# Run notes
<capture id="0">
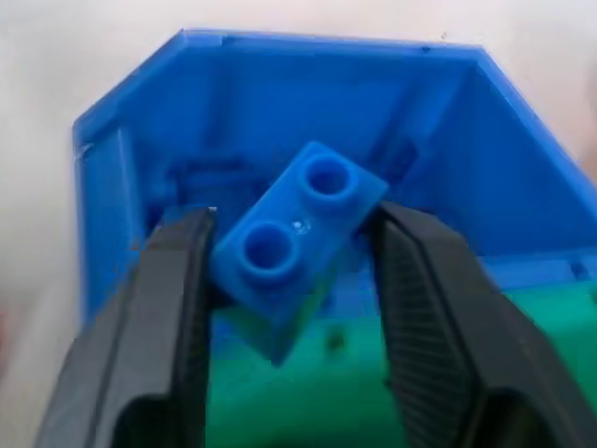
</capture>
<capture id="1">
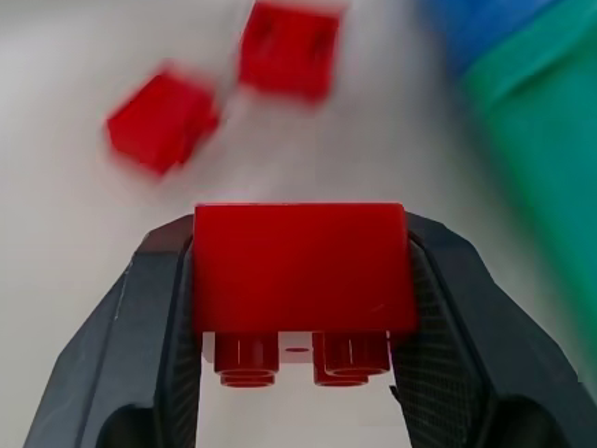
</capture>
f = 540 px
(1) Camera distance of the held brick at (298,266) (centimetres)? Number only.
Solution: 8.0
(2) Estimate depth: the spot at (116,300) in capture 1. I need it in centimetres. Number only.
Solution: 7.0
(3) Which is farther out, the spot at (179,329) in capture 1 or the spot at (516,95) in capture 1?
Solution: spot at (516,95) in capture 1
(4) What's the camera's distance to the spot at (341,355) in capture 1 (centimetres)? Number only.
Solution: 8.1
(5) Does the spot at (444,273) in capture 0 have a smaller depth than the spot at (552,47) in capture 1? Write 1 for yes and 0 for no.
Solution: 1
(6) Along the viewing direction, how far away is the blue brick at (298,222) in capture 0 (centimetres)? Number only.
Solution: 9.1
